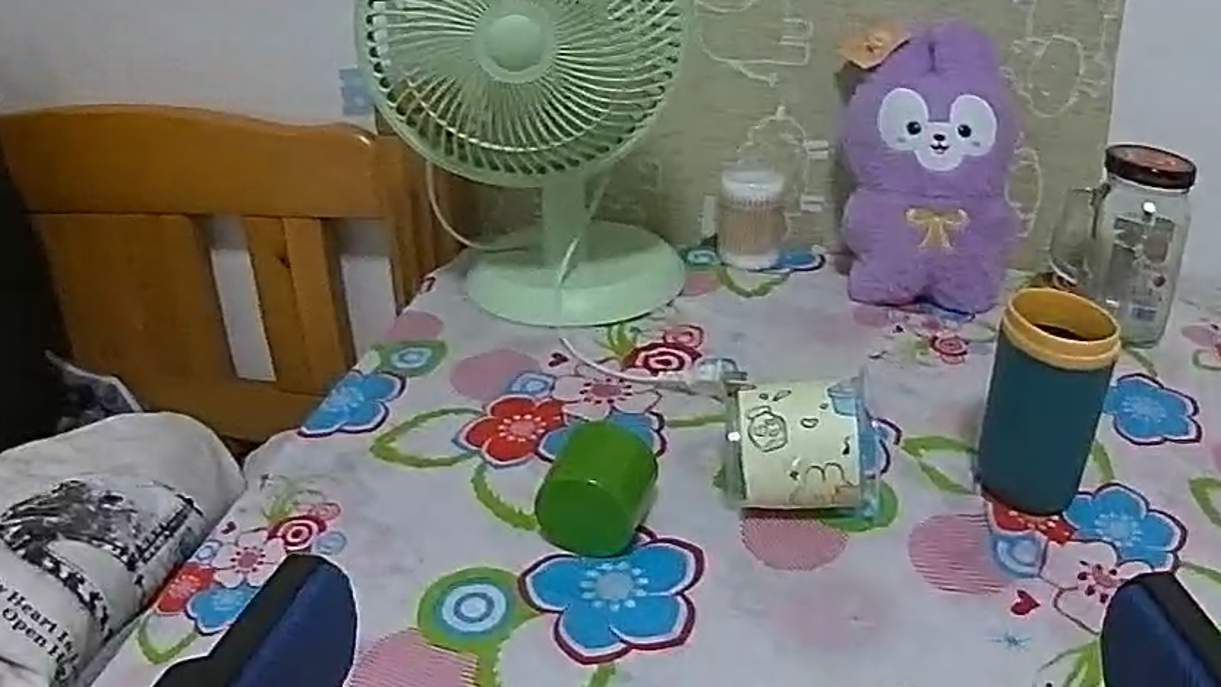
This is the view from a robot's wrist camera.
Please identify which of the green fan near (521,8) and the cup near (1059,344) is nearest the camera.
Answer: The cup
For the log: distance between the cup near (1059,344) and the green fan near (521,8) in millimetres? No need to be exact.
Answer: 362mm
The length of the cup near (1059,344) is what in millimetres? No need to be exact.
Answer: 118mm
